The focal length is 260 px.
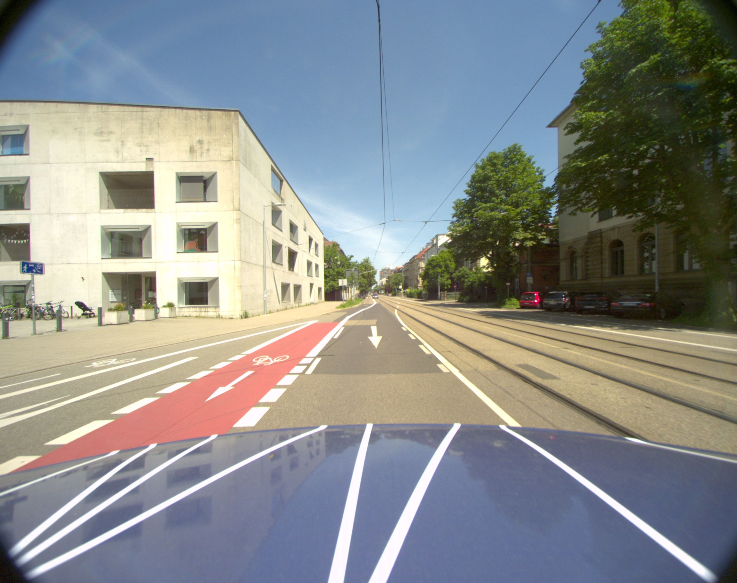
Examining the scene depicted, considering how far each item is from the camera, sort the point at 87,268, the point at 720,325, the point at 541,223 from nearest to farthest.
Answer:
the point at 720,325
the point at 87,268
the point at 541,223

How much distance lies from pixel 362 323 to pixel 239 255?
9.35 metres

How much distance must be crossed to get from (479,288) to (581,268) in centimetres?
1181

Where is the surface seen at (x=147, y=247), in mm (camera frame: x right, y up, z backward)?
(-14517, 2864, -17110)

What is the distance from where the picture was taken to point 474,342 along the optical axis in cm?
896

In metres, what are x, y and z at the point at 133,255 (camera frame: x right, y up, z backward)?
(-17.51, 2.66, -19.38)

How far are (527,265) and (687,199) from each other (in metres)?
23.3

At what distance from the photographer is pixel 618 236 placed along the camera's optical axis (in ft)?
66.6

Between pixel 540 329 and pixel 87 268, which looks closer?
pixel 540 329

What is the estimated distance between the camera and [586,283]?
24.1 meters

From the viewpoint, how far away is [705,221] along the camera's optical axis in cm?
1001

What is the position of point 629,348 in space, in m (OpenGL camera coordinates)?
(7.82, -1.70, -7.72)

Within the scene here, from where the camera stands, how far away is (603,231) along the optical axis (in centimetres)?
2153

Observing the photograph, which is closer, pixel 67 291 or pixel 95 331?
pixel 95 331

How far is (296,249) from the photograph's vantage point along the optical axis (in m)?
29.4

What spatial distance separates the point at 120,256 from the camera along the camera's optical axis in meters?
18.4

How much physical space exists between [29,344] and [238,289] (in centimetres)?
878

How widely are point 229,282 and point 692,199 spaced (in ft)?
74.6

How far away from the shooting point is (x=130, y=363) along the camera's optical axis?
6945mm

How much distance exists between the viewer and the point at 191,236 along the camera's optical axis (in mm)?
20609

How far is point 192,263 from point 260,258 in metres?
4.48

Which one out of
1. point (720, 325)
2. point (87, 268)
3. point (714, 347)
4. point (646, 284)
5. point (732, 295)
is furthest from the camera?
point (646, 284)

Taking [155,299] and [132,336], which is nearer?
[132,336]
